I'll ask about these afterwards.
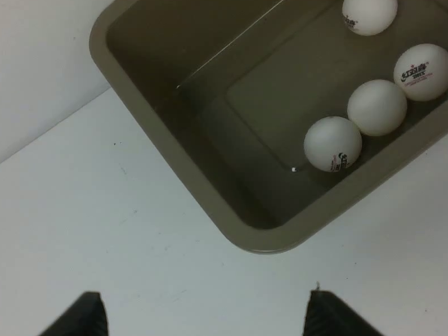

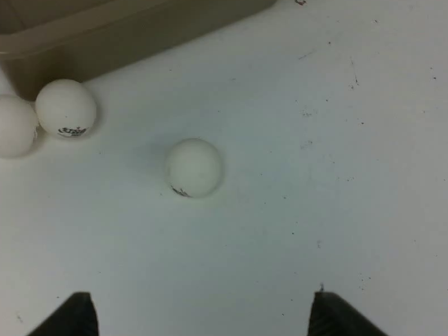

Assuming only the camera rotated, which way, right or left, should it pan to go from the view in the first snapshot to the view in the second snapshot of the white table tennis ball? right
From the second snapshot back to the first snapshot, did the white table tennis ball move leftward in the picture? no
